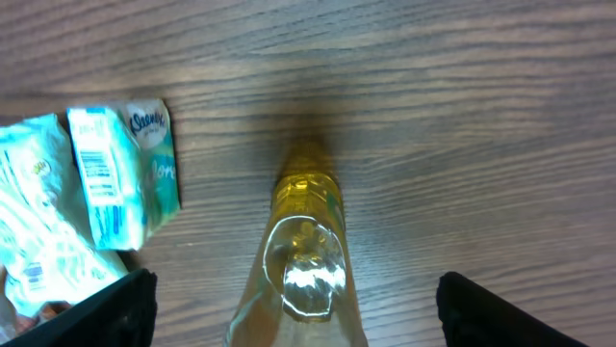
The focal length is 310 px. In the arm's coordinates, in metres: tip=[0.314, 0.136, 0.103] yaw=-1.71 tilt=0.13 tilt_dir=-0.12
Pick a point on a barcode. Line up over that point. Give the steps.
Barcode: at (33, 271)
Spot straight below the gripper: (306, 179)
Offset right in the image ≈ -0.177 m
Offset up in the image ≈ -0.060 m
Image right, in the arm's axes = (cos(yaw), sin(yaw)) = (cos(-1.71), sin(-1.71)) = (-0.139, -0.990)
Image up, in the arm's axes = (-sin(yaw), cos(yaw)) = (0.990, -0.139)
Move = offset right × image right + offset up × image up = -0.177 × (-0.139, -0.990) + (-0.060) × (0.990, -0.139) = (-0.035, 0.184) m
Target = tip + move = (0.314, 0.136) + (-0.035, 0.184) = (0.279, 0.320) m
Length of the move = √((-0.035)² + 0.184²) = 0.187 m
Lined up to begin with (within 0.02 m)? 0.187 ≥ 0.02, so no
